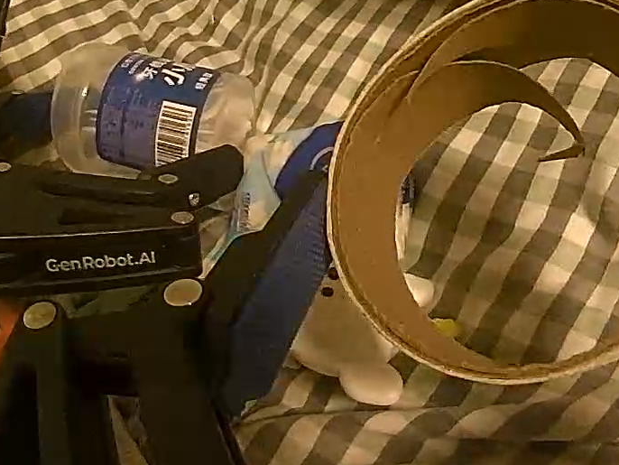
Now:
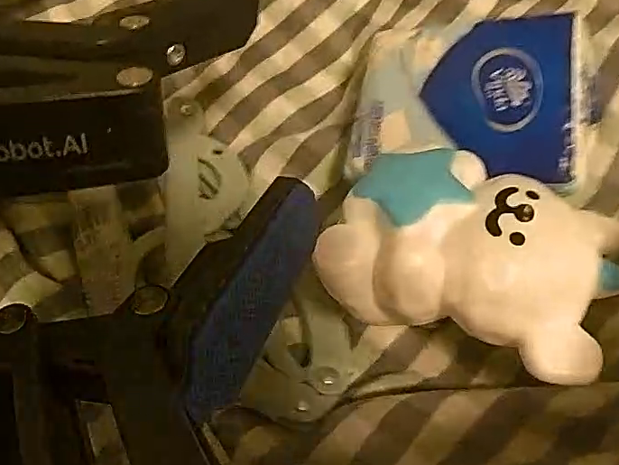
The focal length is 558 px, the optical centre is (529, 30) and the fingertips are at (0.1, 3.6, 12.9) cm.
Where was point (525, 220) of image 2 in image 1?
[334, 278]
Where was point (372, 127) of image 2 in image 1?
[242, 214]
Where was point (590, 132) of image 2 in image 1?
[405, 211]
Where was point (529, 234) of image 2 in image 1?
[336, 289]
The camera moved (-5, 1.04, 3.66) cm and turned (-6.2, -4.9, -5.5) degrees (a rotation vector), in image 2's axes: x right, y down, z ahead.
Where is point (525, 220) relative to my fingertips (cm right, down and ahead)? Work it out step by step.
Match in image 1: (334, 278)
Lens distortion: too large to triangulate
Depth by eye ≈ 11.9 cm
Right of the camera = (x − centre x) × depth ÷ focal length = (525 − 529) × 11.9 ÷ 558 = -0.1 cm
Down from the camera = (y − centre y) × depth ÷ focal length = (220 − 30) × 11.9 ÷ 558 = 4.1 cm
From the fingertips = (right, down, depth) − fingertips = (-0.1, 4.1, 11.9) − (0.1, 3.6, 12.9) = (-0.2, 0.5, -1.0) cm
Would closing now pinch that exact spot? yes
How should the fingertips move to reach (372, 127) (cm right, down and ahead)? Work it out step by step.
Match in image 1: (242, 214)
Lens distortion: too large to triangulate
Depth by eye ≈ 16.3 cm
Right of the camera ≈ -4.8 cm
Down from the camera ≈ 3.0 cm
From the fingertips = (right, down, depth) − fingertips = (-4.8, 3.0, 16.3) − (0.1, 3.6, 12.9) = (-4.9, -0.6, 3.4) cm
Would closing now pinch that exact spot? no
